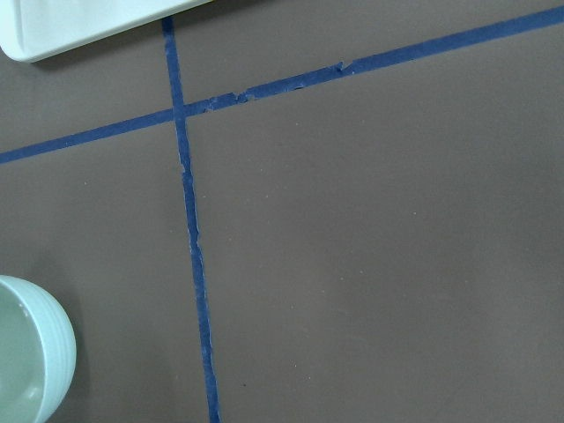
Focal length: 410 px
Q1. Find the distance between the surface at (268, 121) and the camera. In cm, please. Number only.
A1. 30.0

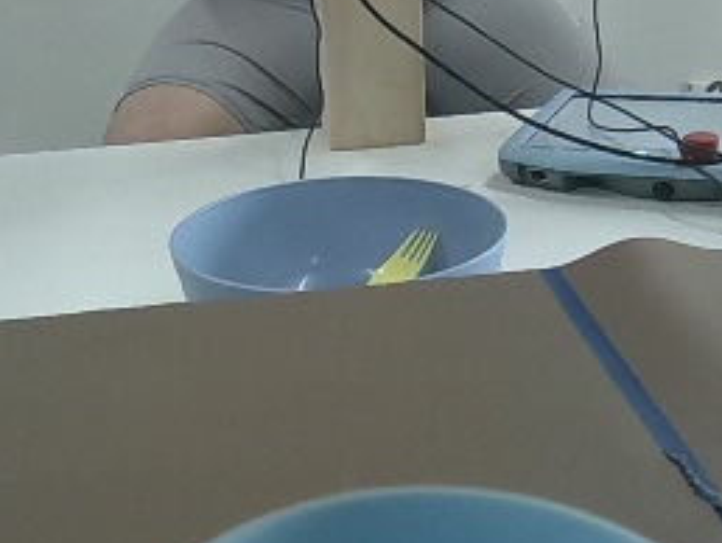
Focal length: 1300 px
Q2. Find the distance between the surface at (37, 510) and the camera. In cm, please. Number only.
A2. 47.3

